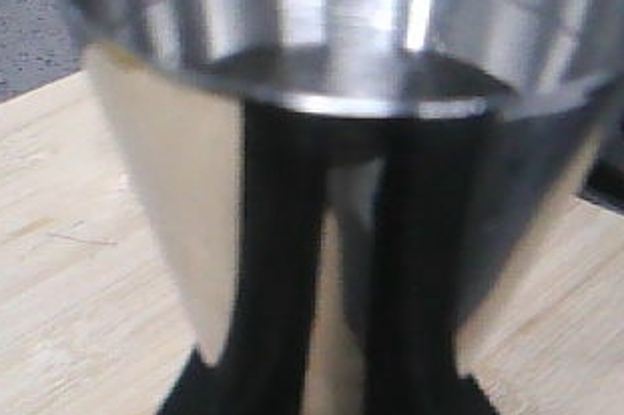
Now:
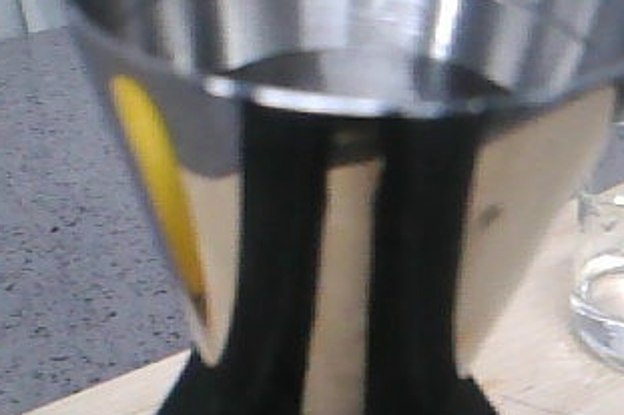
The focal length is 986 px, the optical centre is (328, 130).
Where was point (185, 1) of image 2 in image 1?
moved
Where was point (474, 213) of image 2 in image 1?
moved
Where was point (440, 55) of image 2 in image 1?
moved
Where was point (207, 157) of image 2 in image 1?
moved
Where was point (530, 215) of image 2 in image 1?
moved
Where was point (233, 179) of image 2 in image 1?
moved
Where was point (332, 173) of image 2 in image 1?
moved
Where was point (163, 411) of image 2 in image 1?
on the gripper
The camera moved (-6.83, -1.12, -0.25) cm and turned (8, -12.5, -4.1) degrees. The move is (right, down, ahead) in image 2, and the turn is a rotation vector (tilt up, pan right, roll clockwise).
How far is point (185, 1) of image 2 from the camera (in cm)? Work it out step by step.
Same point in image 1: it moved, so can't triangulate
Estimated depth ≈ 9.9 cm
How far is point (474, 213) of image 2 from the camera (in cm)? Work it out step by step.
Same point in image 1: it moved, so can't triangulate
Estimated depth ≈ 6.6 cm
